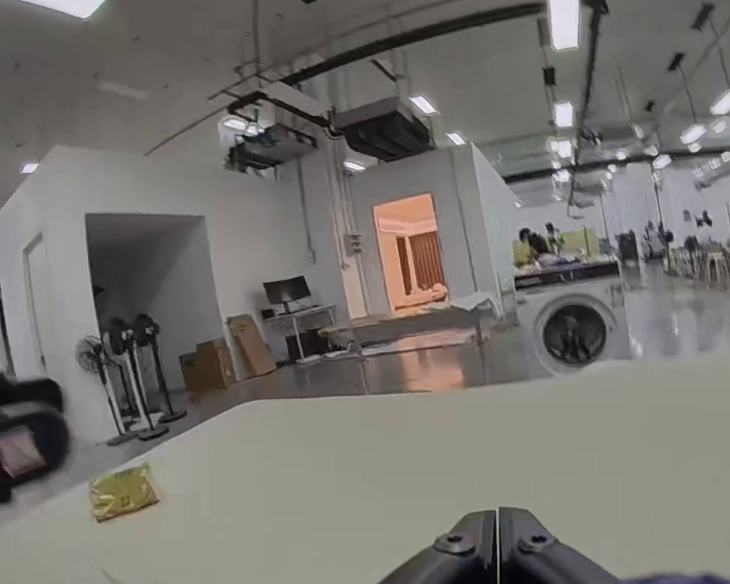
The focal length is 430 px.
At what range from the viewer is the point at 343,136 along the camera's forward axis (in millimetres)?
6681

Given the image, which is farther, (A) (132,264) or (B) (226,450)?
(A) (132,264)

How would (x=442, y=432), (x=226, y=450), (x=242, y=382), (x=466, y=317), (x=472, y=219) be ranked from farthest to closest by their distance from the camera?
1. (x=472, y=219)
2. (x=242, y=382)
3. (x=466, y=317)
4. (x=226, y=450)
5. (x=442, y=432)

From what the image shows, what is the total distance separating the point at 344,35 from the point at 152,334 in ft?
17.721

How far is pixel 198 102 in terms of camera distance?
7794 millimetres

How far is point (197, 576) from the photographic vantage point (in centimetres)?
52.2

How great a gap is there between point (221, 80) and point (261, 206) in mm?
2818

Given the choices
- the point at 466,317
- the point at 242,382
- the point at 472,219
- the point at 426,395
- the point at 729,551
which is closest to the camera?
the point at 729,551

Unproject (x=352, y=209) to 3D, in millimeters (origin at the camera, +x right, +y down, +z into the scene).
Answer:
(-272, -1504, 7869)

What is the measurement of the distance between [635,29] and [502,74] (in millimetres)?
3075

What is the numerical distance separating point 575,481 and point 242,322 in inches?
236.64

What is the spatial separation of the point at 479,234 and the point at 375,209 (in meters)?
1.963

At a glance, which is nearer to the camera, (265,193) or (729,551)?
(729,551)

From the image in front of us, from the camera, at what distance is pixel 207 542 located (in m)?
0.620

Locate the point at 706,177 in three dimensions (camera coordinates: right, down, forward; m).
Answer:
(6.626, -2.555, 6.494)

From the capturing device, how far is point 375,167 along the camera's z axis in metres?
7.725

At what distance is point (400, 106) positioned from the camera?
6.103 metres

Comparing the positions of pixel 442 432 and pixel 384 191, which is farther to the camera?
pixel 384 191

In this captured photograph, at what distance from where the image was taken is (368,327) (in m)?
2.486

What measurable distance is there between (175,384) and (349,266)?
11.587 ft

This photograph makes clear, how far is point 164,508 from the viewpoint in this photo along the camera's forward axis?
2.536 feet

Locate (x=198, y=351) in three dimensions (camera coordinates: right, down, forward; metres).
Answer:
(-2.418, 0.781, 5.943)

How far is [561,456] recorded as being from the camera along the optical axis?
63.8 centimetres
